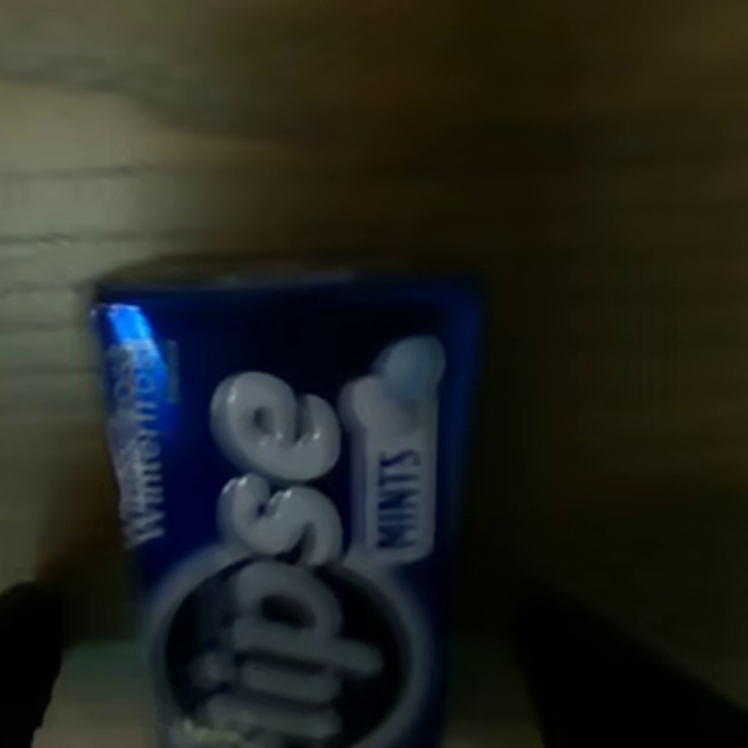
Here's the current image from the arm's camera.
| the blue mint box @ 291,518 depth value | 6.7 cm |
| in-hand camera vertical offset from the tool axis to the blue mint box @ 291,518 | up 3.0 cm |
